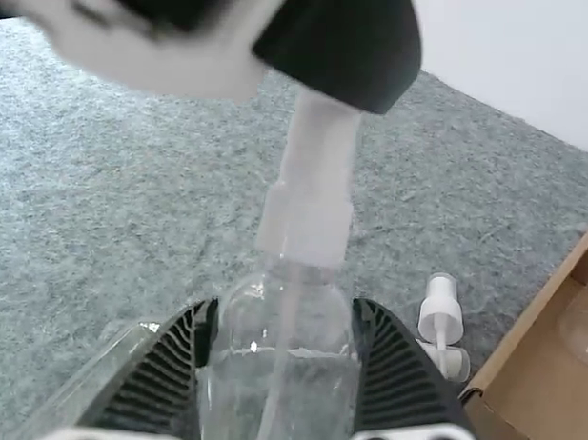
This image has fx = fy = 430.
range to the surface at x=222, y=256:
0.301m
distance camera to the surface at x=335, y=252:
0.115m
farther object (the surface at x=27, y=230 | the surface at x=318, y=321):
the surface at x=27, y=230
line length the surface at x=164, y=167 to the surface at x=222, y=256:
0.103m
